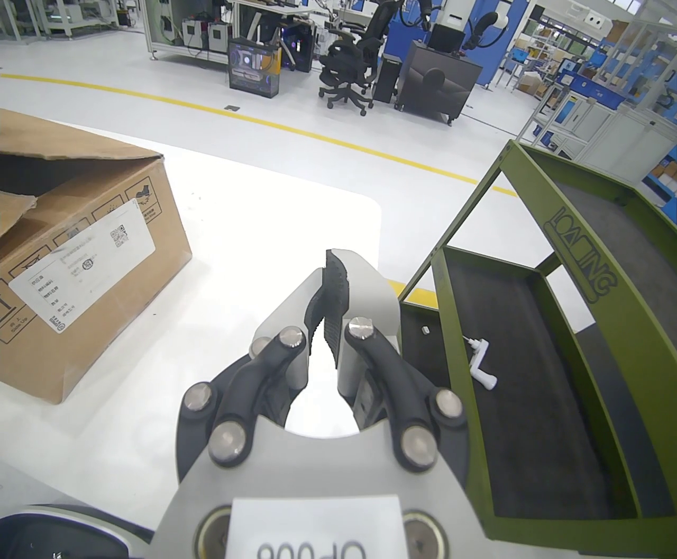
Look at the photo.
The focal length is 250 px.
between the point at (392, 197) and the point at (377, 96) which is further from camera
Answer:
point at (377, 96)
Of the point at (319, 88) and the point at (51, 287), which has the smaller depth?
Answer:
point at (51, 287)
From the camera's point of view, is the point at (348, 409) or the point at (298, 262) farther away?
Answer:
point at (298, 262)
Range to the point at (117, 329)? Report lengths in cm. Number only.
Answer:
30
